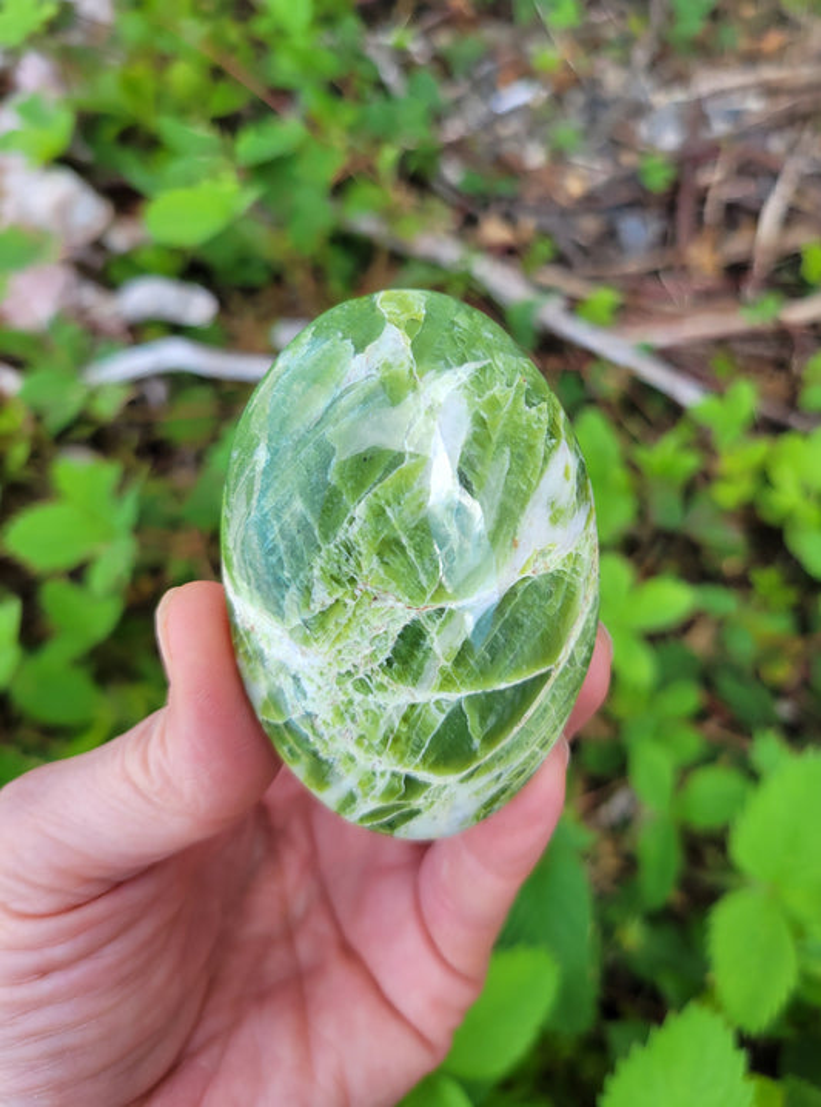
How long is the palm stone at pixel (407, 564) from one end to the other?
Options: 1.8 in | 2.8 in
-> 2.8 in
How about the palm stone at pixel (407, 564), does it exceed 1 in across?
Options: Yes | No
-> Yes
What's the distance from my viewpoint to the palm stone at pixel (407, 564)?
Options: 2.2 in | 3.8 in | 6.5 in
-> 6.5 in
